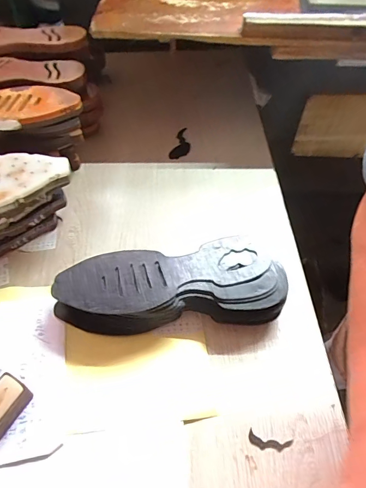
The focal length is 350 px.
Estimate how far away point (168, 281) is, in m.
0.46
